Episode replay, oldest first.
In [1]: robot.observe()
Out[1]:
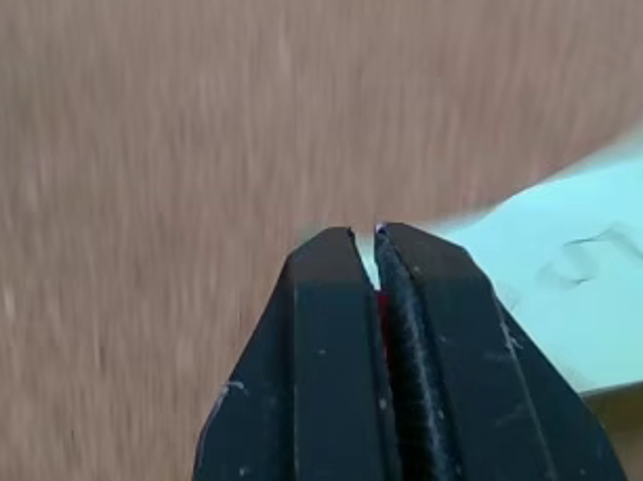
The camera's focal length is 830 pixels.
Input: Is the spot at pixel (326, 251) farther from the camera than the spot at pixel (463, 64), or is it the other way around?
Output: the spot at pixel (463, 64)
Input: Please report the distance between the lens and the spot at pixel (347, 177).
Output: 153 millimetres
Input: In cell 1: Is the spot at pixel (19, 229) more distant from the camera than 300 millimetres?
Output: no
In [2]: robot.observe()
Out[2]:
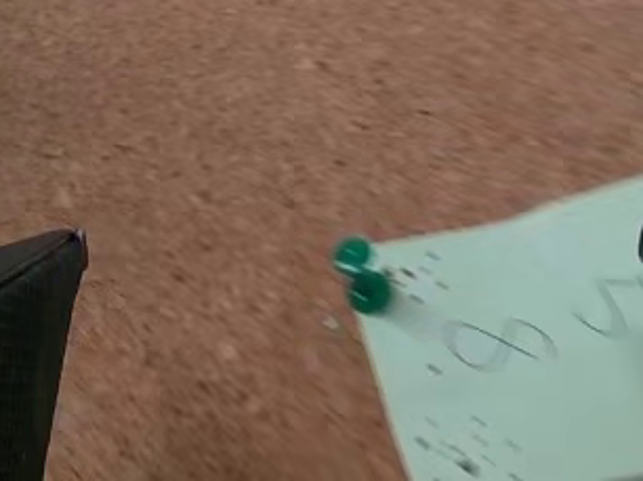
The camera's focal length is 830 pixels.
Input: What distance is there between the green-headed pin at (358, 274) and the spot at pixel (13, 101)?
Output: 99 millimetres
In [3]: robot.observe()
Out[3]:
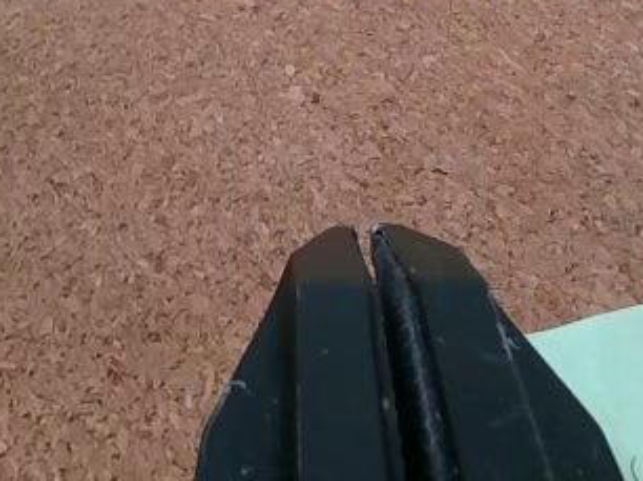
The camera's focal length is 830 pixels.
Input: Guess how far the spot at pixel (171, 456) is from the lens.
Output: 106 millimetres
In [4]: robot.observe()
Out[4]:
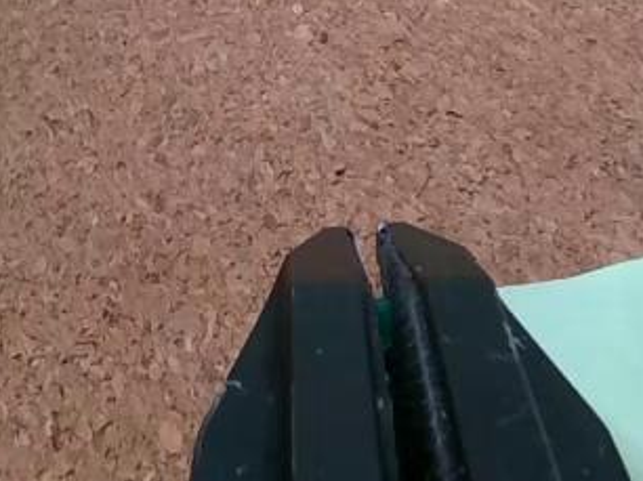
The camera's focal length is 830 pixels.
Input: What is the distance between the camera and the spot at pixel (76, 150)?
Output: 123 millimetres
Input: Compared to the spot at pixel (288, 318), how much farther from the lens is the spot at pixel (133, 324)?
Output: 29 millimetres
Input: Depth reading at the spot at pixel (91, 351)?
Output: 103 millimetres
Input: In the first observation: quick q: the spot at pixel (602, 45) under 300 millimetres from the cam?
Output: yes
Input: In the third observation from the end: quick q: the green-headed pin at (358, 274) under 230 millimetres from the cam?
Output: yes
